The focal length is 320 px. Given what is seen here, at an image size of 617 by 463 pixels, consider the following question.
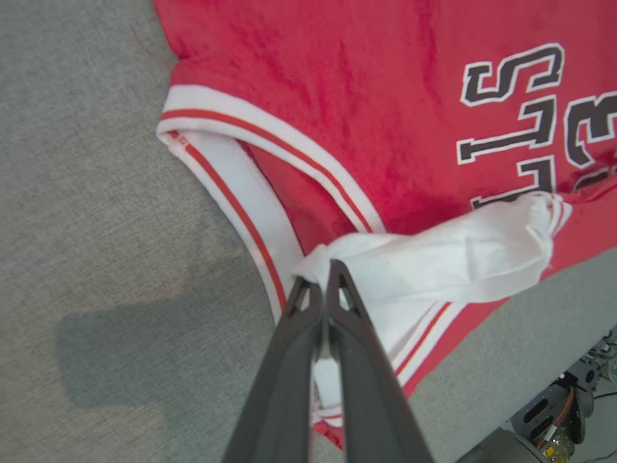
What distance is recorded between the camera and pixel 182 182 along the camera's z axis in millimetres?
142

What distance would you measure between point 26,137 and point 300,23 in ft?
0.408

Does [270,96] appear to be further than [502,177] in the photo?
No

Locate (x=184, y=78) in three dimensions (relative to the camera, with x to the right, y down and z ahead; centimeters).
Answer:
(-5.2, -6.4, 13.5)

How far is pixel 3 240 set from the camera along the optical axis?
13.0cm

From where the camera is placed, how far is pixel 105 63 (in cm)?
13.3

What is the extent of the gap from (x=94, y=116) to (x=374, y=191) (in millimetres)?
127

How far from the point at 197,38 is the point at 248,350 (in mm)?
142

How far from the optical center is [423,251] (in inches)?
5.18

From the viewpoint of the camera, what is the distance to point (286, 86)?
0.145 metres

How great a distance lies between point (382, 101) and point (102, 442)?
204 millimetres

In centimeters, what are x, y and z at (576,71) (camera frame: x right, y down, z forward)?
(16.7, -10.0, 17.9)

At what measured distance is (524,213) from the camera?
13.8cm

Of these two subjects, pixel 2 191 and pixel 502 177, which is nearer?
pixel 2 191

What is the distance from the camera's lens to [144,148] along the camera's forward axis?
13.8 cm

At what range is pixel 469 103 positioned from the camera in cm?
16.7

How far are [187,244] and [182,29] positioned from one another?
9.2cm

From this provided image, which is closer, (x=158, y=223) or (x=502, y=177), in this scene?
(x=158, y=223)

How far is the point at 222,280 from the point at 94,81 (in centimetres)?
9.9

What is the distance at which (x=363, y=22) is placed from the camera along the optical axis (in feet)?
0.489

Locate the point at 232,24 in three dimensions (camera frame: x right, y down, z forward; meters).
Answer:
(-0.033, -0.091, 0.138)
